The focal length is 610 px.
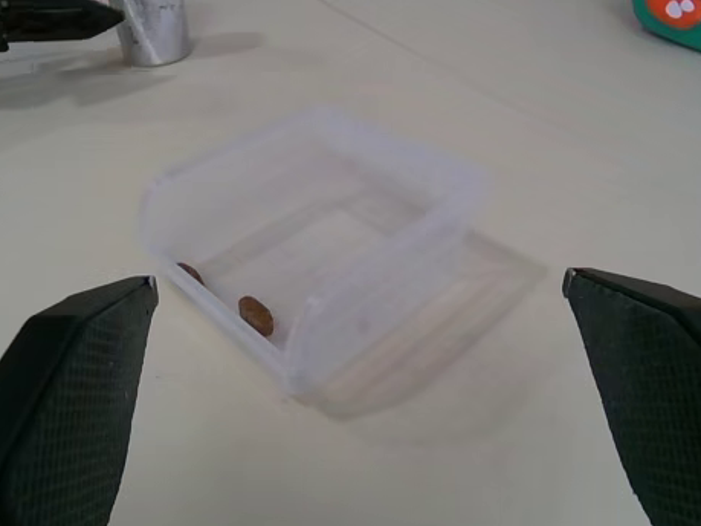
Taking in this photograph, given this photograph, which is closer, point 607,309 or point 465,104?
point 607,309

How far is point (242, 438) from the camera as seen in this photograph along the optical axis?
0.714 ft

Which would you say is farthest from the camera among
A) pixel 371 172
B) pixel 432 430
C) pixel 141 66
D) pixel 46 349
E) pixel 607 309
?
pixel 141 66

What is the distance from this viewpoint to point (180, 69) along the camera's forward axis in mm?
472

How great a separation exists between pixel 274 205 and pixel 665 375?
26.4 cm

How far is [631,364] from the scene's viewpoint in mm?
86

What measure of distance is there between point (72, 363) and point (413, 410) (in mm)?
174

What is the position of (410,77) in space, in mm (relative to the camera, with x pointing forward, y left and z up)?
(459, -45, 142)

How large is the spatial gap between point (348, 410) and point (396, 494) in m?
0.037

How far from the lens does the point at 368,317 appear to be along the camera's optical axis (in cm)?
24.6

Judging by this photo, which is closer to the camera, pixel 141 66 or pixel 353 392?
pixel 353 392

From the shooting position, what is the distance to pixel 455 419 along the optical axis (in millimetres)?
226

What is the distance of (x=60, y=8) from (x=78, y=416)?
0.412 m

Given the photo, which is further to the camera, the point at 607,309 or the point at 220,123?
the point at 220,123

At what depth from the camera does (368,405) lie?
0.755 feet

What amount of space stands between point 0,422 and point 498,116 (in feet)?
1.278

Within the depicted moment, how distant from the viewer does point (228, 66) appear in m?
0.477

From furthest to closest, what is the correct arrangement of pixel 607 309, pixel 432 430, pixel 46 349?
pixel 432 430, pixel 607 309, pixel 46 349

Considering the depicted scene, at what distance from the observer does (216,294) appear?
0.275 meters

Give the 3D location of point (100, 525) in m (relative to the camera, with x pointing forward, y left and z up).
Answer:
(0.077, 0.032, -0.033)

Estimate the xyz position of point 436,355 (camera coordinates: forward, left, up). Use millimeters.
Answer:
(249, -34, -37)

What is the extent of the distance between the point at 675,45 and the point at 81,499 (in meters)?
0.562

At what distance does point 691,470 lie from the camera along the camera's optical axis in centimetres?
7.3
